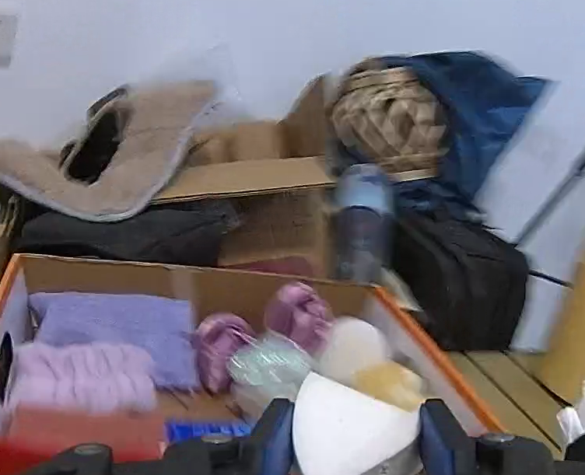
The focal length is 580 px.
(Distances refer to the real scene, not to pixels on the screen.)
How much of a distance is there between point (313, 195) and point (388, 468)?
572 millimetres

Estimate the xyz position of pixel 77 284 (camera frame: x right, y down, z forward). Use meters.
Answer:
(-0.179, 0.036, 0.457)

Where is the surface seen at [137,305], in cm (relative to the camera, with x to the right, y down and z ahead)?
(-12.7, 5.4, 45.9)

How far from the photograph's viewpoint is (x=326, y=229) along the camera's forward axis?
2.373ft

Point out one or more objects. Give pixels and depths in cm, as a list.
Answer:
- white sponge wedge [352,443]: 13.6 cm

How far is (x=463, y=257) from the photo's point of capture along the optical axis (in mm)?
631

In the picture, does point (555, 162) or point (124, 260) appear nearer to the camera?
point (124, 260)

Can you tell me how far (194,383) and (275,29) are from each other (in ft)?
2.381

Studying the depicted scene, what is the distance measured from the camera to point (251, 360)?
40.7cm

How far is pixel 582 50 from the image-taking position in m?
1.184

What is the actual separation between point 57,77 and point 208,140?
11.41 inches

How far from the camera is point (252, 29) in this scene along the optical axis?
38.04 inches

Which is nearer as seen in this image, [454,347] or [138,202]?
[138,202]

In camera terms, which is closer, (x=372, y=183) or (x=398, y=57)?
(x=372, y=183)

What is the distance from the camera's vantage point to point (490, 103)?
3.130 feet

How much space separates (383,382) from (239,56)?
72.3cm

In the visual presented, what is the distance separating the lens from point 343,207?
728 mm

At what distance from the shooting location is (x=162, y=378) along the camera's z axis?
1.395 ft
